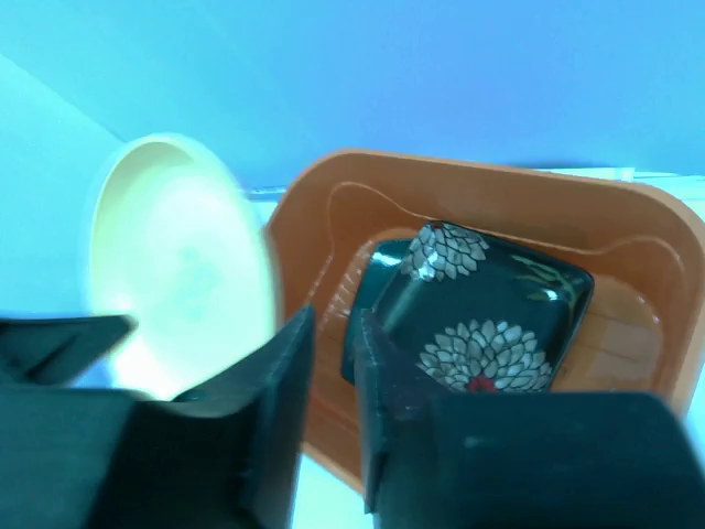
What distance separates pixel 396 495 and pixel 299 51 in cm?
47.9

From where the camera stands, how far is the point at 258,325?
241 mm

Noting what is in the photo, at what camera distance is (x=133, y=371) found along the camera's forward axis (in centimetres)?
33.3

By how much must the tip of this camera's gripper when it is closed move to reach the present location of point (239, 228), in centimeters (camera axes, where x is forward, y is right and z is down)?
(9.1, -5.7, -4.0)

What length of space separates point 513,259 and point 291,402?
0.361 meters

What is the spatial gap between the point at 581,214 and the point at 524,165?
0.190m

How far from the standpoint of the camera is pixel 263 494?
7.9cm

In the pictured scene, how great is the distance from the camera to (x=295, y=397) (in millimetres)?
119

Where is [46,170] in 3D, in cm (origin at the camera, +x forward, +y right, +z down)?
(68.6, -49.2, -16.2)

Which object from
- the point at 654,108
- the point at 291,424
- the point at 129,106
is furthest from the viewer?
the point at 129,106

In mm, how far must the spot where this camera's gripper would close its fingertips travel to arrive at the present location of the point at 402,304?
322

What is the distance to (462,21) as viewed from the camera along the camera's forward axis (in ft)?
1.210

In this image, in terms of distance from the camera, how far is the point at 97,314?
1.093 feet

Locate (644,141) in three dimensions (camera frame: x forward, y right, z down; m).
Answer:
(0.428, 0.293, -0.130)

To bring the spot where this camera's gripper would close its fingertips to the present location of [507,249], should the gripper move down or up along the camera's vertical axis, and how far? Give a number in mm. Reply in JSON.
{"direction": "up", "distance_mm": 38}

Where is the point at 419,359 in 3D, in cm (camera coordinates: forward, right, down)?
(43.6, 6.7, 8.9)

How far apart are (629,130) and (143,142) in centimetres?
43.6

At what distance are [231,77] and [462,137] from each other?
29.2 centimetres

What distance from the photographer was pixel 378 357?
0.331 feet

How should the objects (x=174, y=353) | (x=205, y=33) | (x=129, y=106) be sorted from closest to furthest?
(x=174, y=353)
(x=205, y=33)
(x=129, y=106)

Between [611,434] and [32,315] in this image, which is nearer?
[611,434]

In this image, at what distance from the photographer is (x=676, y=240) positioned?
28.7 cm

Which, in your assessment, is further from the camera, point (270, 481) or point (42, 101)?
point (42, 101)

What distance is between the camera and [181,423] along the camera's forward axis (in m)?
0.043

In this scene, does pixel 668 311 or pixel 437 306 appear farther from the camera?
pixel 437 306

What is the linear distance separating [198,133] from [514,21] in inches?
19.75

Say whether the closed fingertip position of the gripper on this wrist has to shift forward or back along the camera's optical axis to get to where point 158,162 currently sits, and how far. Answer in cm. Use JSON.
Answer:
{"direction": "forward", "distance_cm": 12.9}
